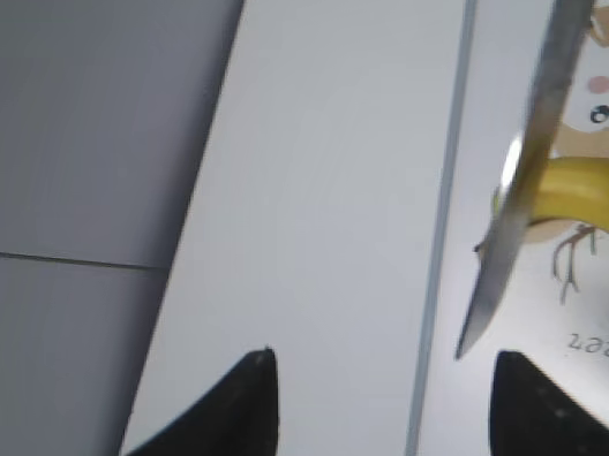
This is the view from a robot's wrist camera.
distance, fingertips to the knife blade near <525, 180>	221 mm
